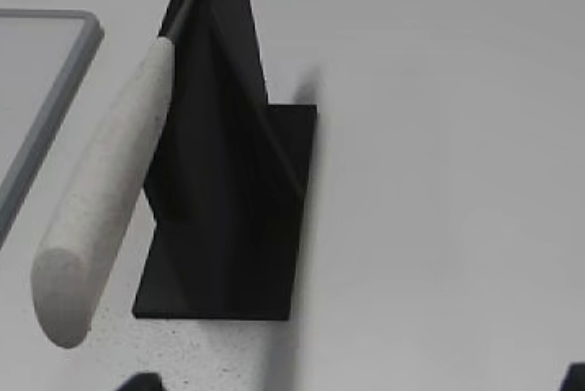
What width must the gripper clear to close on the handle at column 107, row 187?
2.1 centimeters.

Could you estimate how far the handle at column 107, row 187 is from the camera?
24.8 centimeters.

